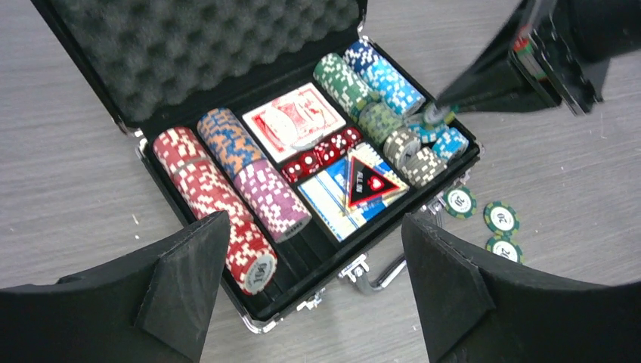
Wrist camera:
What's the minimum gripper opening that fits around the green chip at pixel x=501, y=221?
Around 0.040 m.
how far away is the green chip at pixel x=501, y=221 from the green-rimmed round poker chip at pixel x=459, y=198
Around 0.050 m.
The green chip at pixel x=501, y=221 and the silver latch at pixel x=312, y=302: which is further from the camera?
The green chip.
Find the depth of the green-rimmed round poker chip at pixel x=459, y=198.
Around 0.357 m.
